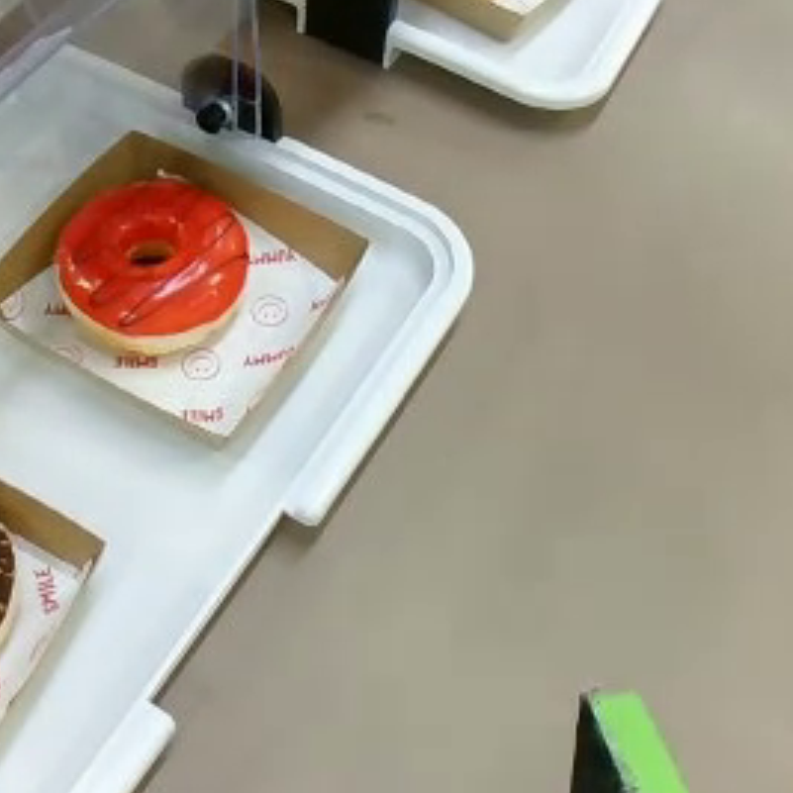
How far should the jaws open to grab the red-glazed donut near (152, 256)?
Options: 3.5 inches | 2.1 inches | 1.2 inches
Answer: 3.5 inches
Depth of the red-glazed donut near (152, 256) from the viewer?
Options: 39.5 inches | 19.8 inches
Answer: 19.8 inches
